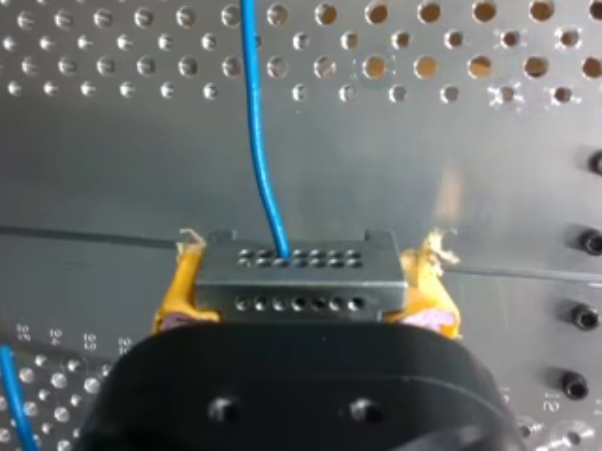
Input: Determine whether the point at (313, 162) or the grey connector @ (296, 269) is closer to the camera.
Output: The grey connector @ (296, 269).
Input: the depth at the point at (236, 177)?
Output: 25.1 centimetres.
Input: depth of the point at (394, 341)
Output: 8.4 centimetres.
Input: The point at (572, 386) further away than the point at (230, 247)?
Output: Yes.
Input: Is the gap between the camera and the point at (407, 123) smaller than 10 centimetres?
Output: No.
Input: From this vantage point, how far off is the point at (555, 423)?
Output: 23.8 centimetres.
